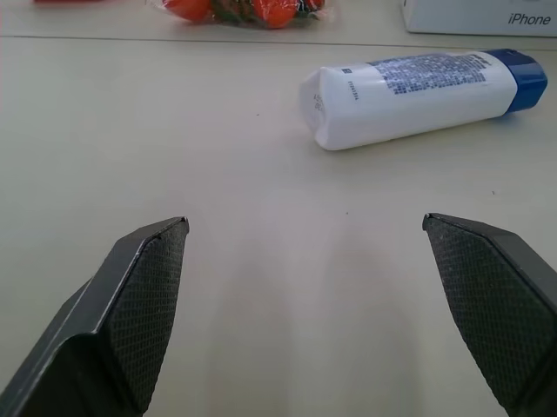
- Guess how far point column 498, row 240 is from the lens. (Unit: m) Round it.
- 0.07 m from the camera.
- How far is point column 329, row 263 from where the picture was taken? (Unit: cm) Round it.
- I'd estimate 13 cm.
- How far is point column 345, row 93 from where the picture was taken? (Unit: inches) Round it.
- It's 6 in away.
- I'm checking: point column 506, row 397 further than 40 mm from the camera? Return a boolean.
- True
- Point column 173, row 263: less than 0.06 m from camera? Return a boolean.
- False
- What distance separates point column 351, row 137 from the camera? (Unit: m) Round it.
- Close to 0.17 m.
